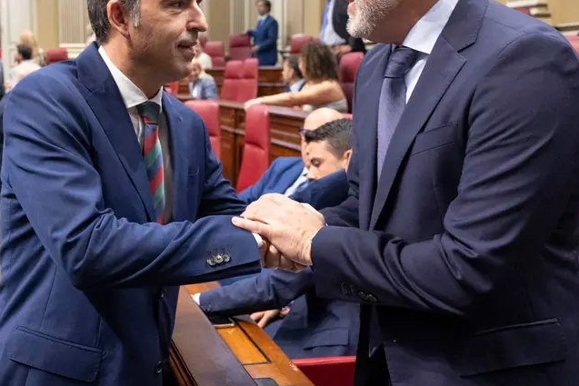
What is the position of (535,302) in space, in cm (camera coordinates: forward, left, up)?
(102, -32, -14)

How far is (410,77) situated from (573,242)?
0.32 metres

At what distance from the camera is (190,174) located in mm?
1319

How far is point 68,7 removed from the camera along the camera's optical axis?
37.3 ft

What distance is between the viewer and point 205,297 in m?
1.88

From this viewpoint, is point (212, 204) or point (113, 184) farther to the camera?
point (212, 204)

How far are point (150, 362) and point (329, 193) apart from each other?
132 centimetres

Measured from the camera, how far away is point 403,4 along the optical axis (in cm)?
107

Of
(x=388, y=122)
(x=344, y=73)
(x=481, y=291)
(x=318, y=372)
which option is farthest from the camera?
(x=344, y=73)

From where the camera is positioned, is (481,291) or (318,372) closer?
(481,291)

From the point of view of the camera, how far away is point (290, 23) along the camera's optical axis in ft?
34.5

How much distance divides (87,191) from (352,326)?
46.8 inches

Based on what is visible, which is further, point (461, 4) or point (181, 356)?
point (181, 356)

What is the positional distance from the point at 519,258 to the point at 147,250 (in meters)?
0.49

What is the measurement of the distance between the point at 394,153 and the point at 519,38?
0.22 m

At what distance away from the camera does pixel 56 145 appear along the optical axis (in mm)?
1045

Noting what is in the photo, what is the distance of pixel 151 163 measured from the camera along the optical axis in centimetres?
123

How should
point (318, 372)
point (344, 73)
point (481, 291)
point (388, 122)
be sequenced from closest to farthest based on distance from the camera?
point (481, 291) < point (388, 122) < point (318, 372) < point (344, 73)

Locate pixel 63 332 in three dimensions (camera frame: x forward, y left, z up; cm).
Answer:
(109, 34, -21)

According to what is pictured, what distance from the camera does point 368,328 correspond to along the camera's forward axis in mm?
1180

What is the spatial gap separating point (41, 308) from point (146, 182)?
0.82ft

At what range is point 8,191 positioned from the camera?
1.15 m

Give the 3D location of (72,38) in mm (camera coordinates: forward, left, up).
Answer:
(11465, 3464, 2466)
